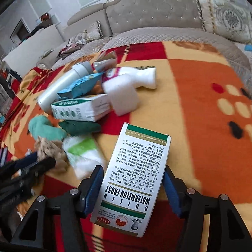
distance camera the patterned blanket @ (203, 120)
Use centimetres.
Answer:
15.2cm
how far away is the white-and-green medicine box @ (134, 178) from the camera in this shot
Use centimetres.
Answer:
8.8cm
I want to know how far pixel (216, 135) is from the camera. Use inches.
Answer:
5.2in
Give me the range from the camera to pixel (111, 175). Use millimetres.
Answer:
91mm
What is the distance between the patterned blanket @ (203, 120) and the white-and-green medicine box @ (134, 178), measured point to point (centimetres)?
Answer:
13.5cm
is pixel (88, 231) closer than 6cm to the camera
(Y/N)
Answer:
N
